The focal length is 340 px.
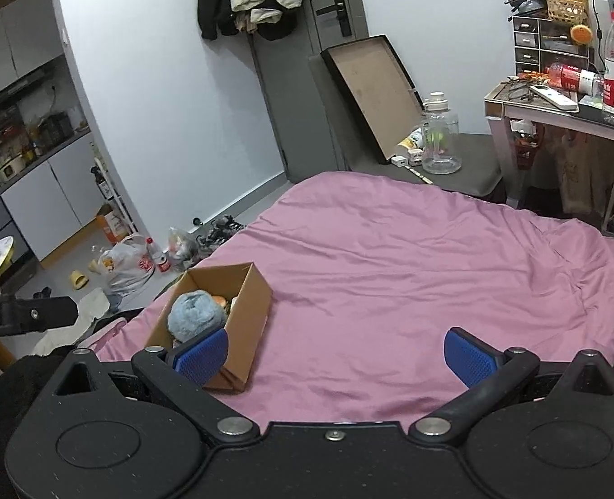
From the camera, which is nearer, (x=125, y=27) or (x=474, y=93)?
(x=474, y=93)

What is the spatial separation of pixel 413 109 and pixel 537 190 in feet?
1.783

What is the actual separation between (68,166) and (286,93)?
1808mm

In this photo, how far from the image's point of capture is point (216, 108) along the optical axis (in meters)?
1.632

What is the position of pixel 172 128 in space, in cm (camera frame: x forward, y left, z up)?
(150.6, 67.3, 59.4)

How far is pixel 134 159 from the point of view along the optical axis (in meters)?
1.420

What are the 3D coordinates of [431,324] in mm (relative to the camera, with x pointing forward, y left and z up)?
(479, -187, -115)

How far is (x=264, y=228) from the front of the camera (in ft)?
2.727

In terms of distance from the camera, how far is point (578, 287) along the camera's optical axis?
43.3 cm

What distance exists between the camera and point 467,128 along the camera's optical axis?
1094mm

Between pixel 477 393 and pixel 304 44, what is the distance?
1655mm

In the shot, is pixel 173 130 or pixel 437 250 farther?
pixel 173 130

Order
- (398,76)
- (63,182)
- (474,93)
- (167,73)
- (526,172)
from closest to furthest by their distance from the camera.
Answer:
1. (526,172)
2. (474,93)
3. (398,76)
4. (167,73)
5. (63,182)

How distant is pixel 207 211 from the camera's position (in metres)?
1.794

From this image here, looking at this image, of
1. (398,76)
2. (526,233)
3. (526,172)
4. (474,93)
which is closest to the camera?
(526,233)

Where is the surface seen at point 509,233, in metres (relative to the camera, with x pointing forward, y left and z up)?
(0.567, -0.389, 0.032)

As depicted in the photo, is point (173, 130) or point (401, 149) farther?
point (173, 130)

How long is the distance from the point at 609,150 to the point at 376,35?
94.4cm

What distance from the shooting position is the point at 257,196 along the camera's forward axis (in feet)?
6.537

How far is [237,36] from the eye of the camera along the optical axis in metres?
1.546

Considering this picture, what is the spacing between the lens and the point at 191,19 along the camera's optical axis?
4.383 ft

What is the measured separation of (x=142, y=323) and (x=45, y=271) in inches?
88.65

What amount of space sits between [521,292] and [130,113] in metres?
1.622
